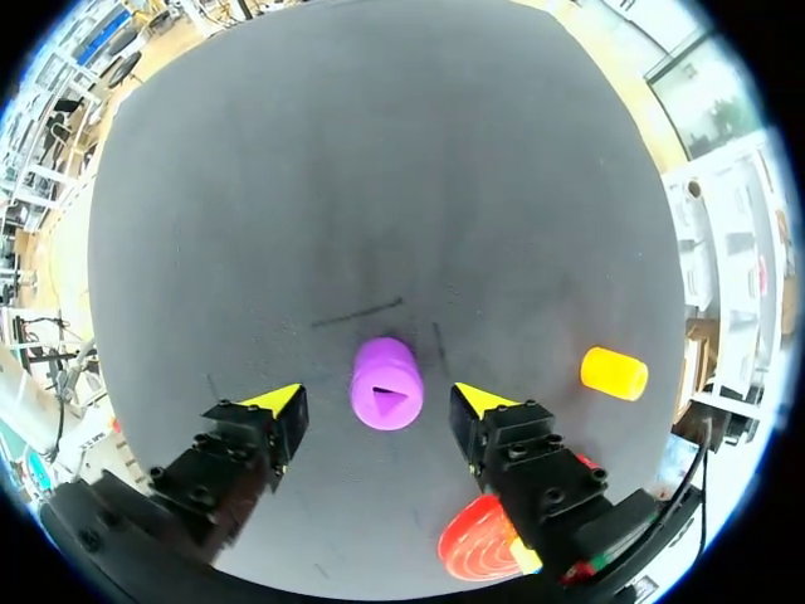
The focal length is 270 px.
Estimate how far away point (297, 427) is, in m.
0.098
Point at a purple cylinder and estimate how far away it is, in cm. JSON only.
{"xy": [384, 381], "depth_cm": 9.7}
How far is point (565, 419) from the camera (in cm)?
15.6
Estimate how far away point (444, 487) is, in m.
0.154
